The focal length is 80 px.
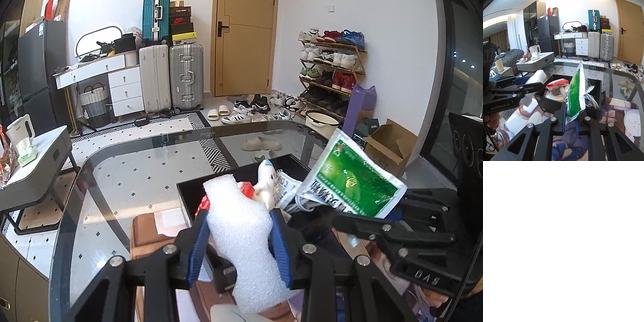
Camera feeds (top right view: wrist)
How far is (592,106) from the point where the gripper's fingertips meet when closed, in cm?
5.3

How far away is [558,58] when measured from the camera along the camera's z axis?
7.142ft

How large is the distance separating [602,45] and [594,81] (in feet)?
5.752

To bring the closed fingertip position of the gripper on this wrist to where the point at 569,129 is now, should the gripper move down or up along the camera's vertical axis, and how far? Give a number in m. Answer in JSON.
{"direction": "down", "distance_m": 0.086}

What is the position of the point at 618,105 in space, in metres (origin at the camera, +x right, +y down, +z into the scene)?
(0.194, 0.086, 0.208)

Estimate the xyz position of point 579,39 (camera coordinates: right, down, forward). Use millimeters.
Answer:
(387, -1084, 1743)

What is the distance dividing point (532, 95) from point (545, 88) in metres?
0.096

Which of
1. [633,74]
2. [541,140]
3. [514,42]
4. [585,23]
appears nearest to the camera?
[541,140]

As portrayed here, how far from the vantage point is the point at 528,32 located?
2.283 meters

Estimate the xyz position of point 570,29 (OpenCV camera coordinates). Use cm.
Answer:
(17.9, -156.5, 192.6)

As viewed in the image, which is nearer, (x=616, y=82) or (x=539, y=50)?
(x=616, y=82)

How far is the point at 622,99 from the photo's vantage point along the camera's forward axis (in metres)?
0.235

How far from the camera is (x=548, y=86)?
0.202m

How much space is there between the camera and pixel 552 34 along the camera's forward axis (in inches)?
79.09

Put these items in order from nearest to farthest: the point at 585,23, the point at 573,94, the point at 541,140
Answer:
1. the point at 541,140
2. the point at 573,94
3. the point at 585,23

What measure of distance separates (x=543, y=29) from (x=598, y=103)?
2.554 metres

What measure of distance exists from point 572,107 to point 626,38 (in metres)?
2.530

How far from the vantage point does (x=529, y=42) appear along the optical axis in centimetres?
253.2

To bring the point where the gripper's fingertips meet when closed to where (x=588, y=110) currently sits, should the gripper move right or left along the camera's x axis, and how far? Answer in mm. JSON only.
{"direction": "right", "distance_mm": 41}

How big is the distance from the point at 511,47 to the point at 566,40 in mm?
2589

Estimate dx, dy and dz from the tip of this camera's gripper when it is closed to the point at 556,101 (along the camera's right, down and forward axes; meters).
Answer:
(-0.028, 0.003, 0.046)

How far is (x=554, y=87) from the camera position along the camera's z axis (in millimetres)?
210

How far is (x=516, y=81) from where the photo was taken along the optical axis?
0.518 feet

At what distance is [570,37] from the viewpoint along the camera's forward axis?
1.803m

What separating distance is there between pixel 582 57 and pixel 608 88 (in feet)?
6.154

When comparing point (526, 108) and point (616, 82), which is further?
point (616, 82)

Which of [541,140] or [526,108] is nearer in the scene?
[541,140]
